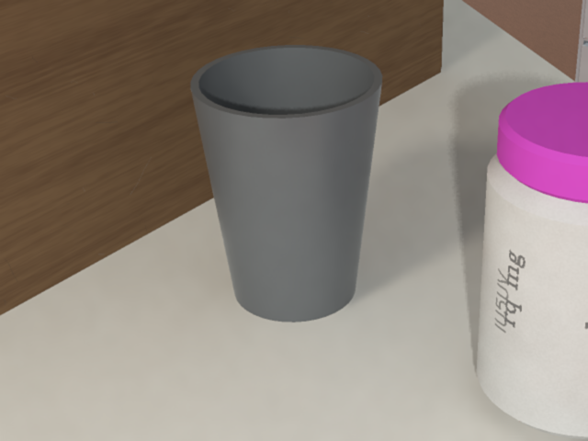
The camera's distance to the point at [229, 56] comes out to 440 mm.
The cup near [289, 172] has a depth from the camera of 400 mm.
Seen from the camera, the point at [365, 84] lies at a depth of 430 mm.
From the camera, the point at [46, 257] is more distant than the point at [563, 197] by 129 mm.
